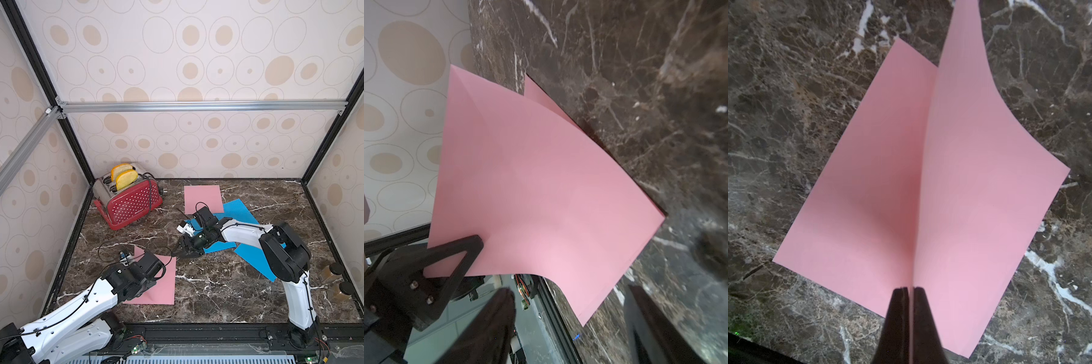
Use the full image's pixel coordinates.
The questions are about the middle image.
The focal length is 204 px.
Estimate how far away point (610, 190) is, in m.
0.135
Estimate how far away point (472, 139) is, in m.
0.165
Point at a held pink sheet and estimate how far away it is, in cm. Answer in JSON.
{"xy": [531, 189], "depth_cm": 18.5}
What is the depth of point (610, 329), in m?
0.178
